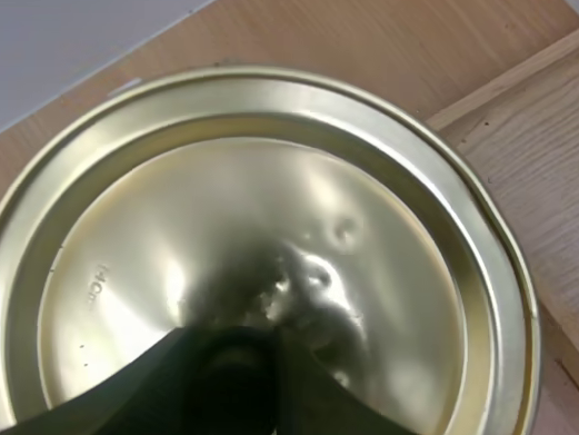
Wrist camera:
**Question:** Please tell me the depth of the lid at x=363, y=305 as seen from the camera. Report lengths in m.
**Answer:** 0.142 m

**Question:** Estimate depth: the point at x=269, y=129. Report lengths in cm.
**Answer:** 14.5 cm

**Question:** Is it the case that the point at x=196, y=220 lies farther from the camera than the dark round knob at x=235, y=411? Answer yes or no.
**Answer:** yes

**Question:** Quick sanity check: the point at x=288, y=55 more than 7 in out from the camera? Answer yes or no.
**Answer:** yes

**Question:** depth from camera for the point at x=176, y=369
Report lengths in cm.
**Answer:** 10.0 cm

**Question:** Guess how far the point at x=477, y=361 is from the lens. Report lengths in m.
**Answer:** 0.138 m

